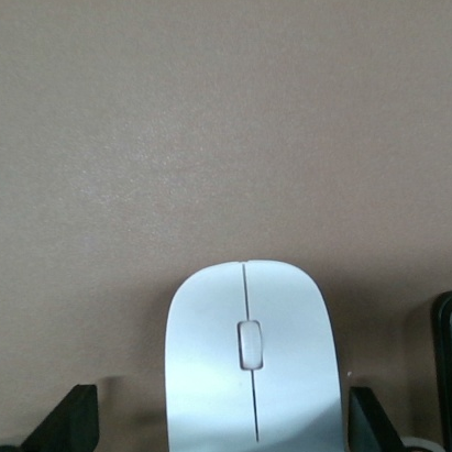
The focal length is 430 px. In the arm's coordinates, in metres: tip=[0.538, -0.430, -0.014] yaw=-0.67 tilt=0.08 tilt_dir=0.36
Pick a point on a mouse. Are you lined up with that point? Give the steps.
Mouse: pixel (253, 384)
Spot straight below the gripper: (224, 396)
Error right in the image ≈ 0.010 m
Error up in the image ≈ 0.014 m
Image right, in the arm's axes = (cos(yaw), sin(yaw)) = (cos(-0.67), sin(-0.67)) = (0.784, -0.621)
Image up, in the arm's axes = (-sin(yaw), cos(yaw)) = (0.621, 0.784)
Move = error right × image right + error up × image up = 0.010 × (0.784, -0.621) + 0.014 × (0.621, 0.784) = (0.017, 0.005) m
New position = tip + move = (0.538, -0.430) + (0.017, 0.005) = (0.555, -0.425) m
Distance to move = √(0.017² + 0.005²) = 0.018 m
Lined up (within 0.02 m)? 0.018 < 0.02, so yes
